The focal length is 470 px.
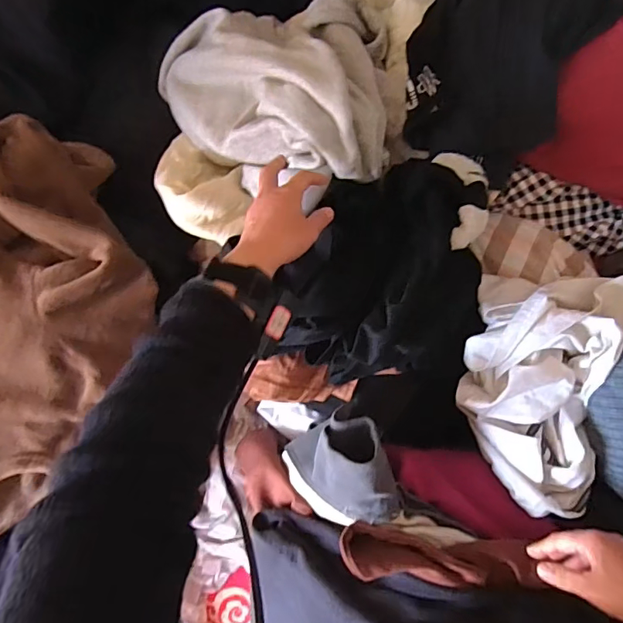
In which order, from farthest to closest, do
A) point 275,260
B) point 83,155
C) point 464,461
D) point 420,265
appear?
point 83,155 → point 464,461 → point 420,265 → point 275,260

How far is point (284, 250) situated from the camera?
44.1cm

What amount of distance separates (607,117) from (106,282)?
2.401ft

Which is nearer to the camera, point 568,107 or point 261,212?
point 261,212

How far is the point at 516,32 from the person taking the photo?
58.4 centimetres

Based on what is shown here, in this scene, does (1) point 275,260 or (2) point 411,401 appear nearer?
(1) point 275,260

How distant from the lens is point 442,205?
569 mm

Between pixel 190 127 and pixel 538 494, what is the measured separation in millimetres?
681

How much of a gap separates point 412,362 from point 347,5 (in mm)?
521

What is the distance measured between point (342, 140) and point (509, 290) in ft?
1.046

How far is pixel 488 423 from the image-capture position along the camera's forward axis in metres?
0.605

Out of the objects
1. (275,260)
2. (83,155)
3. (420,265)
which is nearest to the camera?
(275,260)

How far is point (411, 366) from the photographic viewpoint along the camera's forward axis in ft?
2.011

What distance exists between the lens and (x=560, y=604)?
52.8cm

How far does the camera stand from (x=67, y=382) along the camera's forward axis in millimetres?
648

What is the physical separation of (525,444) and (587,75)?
1.640ft

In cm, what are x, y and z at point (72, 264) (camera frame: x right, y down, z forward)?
(-31.9, -6.5, 65.3)

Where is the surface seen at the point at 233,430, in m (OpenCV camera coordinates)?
(-0.118, 0.183, 0.754)

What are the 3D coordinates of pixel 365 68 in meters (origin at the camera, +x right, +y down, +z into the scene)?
(0.078, -0.342, 0.636)

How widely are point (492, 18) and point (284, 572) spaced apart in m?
0.774

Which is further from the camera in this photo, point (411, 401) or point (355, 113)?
point (411, 401)

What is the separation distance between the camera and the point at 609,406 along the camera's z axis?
56.4 centimetres

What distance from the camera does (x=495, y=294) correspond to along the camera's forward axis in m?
0.653
